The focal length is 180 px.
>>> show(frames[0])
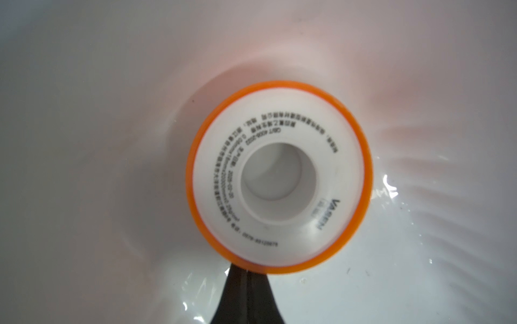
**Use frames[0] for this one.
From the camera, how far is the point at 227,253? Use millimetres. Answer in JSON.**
{"estimate_mm": 74}

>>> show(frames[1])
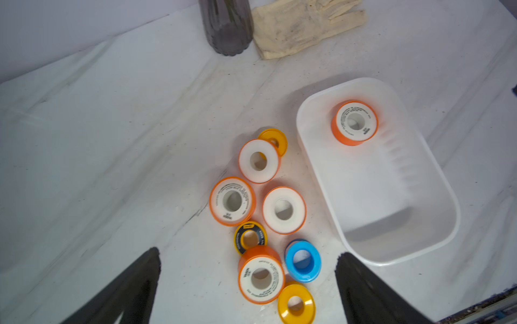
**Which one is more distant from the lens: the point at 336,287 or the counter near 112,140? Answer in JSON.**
{"estimate": "counter near 112,140"}

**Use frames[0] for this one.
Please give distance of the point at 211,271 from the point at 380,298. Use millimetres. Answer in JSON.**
{"estimate_mm": 103}

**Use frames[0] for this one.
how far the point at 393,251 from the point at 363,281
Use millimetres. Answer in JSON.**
{"estimate_mm": 24}

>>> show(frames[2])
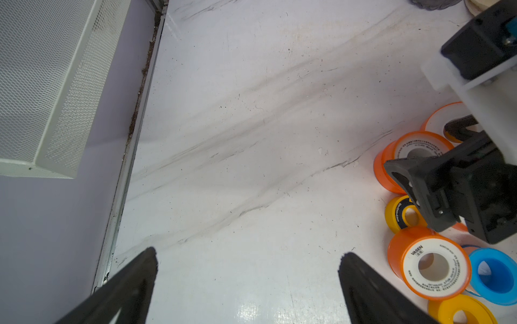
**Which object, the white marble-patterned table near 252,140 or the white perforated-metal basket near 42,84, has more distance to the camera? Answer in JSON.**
{"estimate": "white marble-patterned table"}

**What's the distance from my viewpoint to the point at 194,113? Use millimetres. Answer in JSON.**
{"estimate_mm": 358}

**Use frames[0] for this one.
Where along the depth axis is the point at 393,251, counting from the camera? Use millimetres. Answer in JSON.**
{"estimate_mm": 102}

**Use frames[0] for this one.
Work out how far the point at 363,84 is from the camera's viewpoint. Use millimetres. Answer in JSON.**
{"estimate_mm": 72}

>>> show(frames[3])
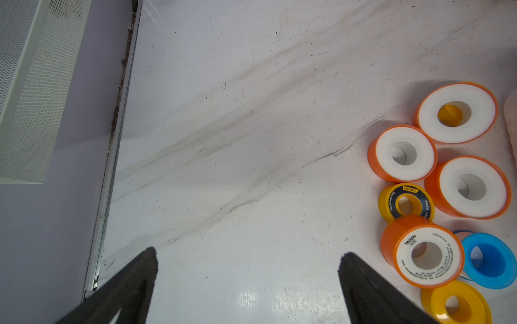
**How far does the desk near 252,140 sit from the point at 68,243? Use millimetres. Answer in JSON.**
{"estimate_mm": 367}

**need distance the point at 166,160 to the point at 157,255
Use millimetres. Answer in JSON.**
{"estimate_mm": 143}

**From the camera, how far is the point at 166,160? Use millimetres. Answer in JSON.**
{"estimate_mm": 318}

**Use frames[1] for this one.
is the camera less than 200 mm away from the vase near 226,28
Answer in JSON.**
{"estimate": false}

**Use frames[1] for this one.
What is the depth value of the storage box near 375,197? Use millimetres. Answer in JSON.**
{"estimate_mm": 309}

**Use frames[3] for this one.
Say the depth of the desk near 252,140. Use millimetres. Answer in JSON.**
{"estimate_mm": 300}

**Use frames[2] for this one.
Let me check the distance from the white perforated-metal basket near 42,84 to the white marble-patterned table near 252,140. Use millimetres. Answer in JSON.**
{"estimate_mm": 246}

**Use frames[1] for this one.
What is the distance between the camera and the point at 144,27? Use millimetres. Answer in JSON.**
{"estimate_mm": 433}

